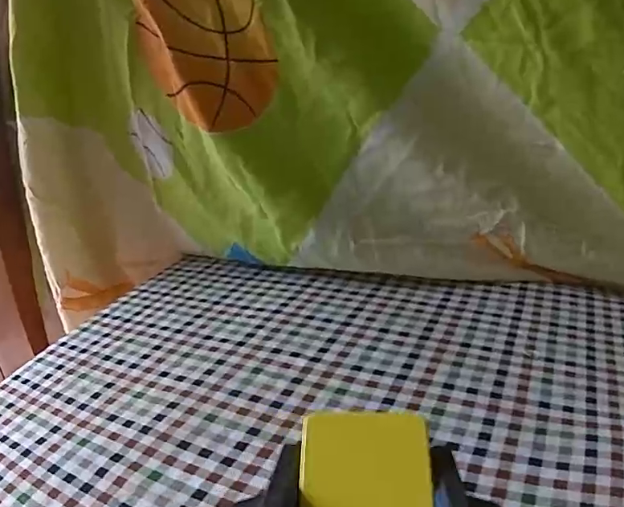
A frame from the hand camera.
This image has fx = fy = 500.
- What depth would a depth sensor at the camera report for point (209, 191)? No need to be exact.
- 0.41 m
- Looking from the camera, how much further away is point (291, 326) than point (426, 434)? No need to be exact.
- 0.24 m
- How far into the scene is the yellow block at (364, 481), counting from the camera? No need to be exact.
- 0.09 m
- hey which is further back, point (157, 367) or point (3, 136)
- Point (3, 136)
